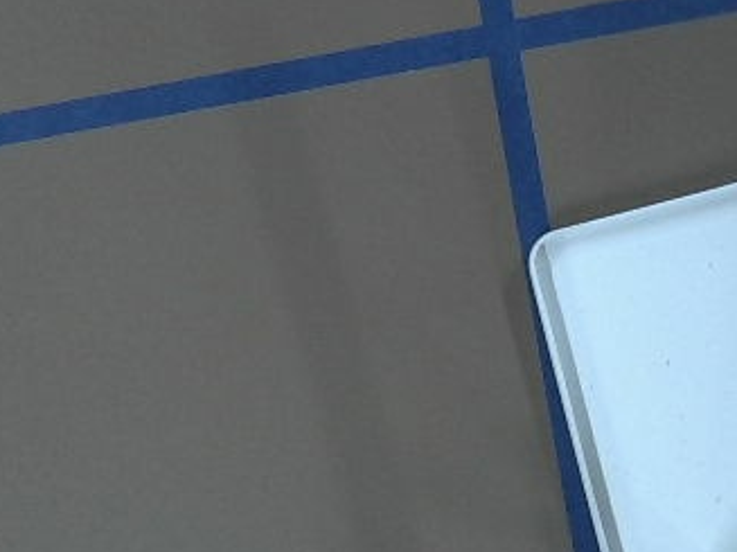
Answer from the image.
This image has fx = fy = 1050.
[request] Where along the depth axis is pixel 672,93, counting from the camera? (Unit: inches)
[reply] roughly 12.8 inches
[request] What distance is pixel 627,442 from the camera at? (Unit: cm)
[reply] roughly 32.6 centimeters
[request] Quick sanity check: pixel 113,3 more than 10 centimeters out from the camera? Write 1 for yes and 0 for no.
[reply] 1
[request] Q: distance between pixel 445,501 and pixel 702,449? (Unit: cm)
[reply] roughly 8.1 centimeters
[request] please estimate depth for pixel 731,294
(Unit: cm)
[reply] roughly 32.4 centimeters
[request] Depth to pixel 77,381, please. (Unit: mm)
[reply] roughly 329 millimeters
